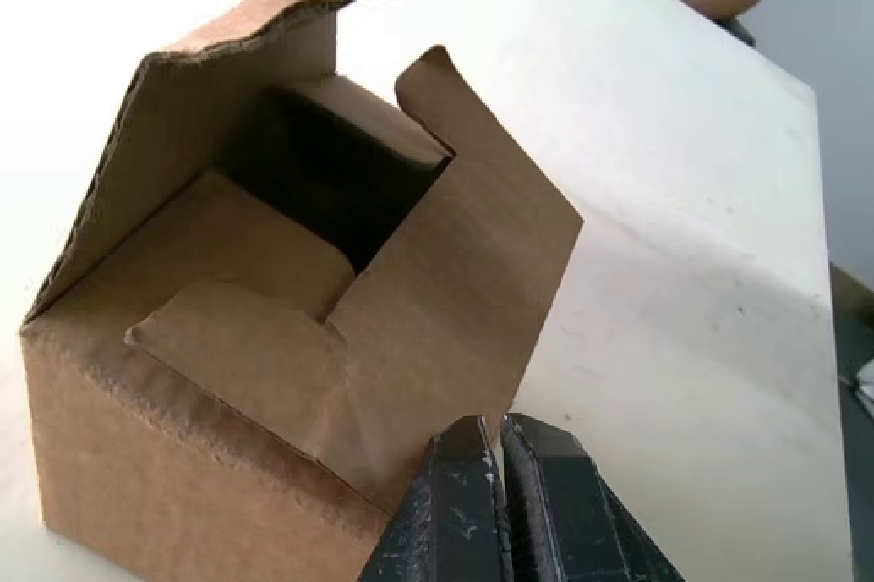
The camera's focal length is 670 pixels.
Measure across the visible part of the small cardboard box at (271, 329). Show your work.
Actual span ≈ 11.9 cm
Edge pixels: (137, 575), (422, 56)
Apparent span = sqrt((422 - 137)^2 + (575 - 56)^2) = 592 px
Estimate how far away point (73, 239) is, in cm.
7.9
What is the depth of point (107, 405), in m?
0.09
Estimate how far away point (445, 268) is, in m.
0.12
